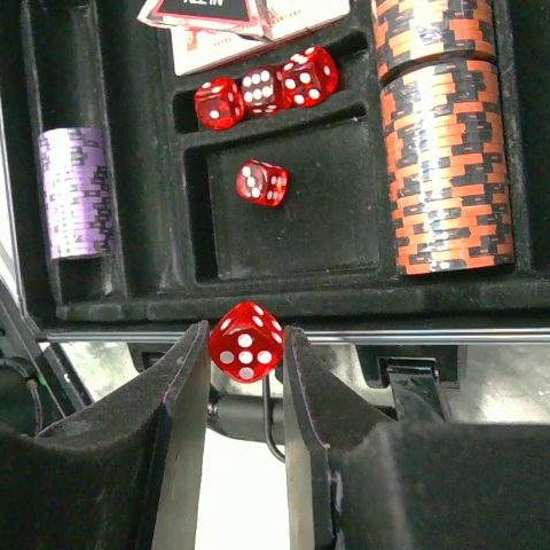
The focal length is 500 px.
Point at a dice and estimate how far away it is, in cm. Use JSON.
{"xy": [245, 346], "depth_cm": 14.2}
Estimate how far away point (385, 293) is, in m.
0.18
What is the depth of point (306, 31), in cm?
20.5
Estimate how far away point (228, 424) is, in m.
0.25
